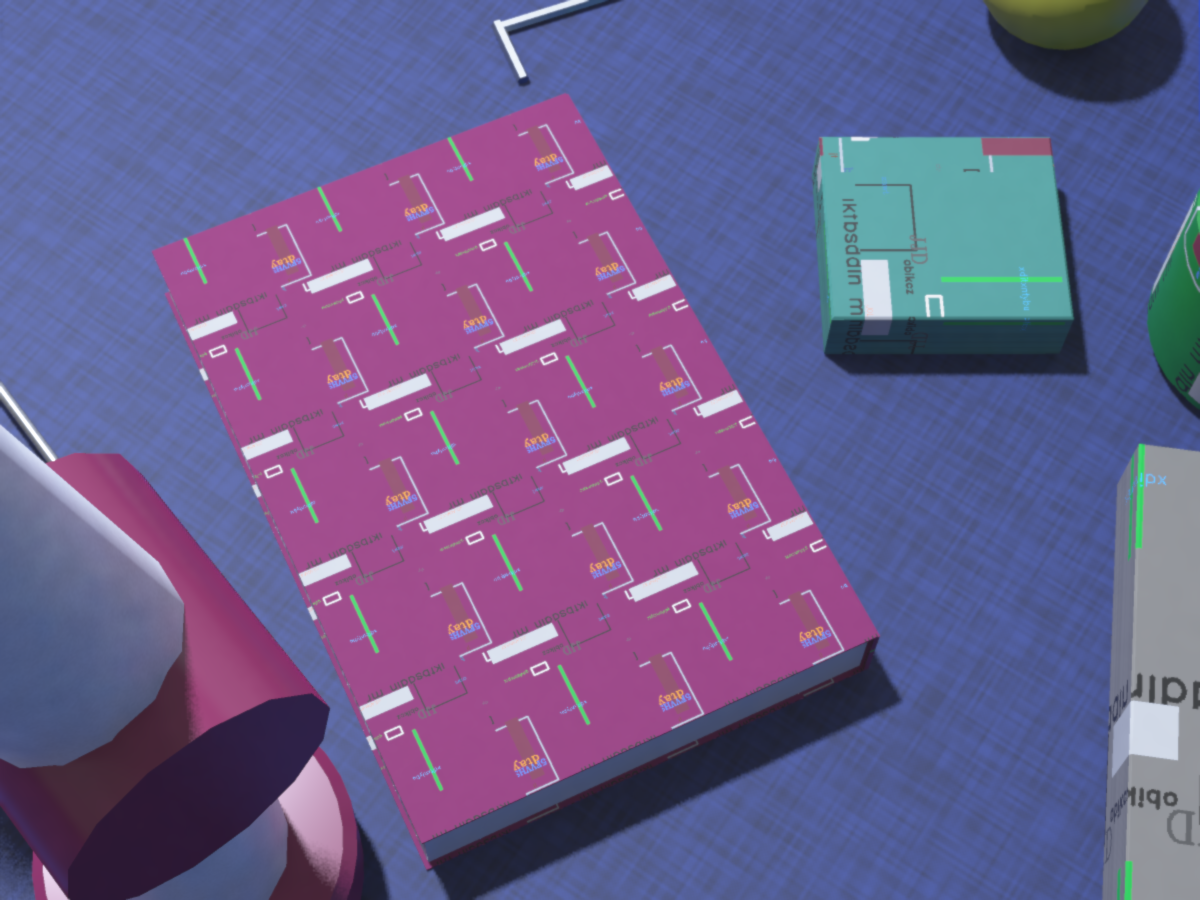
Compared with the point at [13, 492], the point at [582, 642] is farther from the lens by 29.0 cm.
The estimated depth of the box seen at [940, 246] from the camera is 77.5 cm.
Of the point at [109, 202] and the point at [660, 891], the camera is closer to the point at [660, 891].
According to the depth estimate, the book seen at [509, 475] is 72.6 cm from the camera.
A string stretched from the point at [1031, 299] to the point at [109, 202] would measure 33.7 cm.
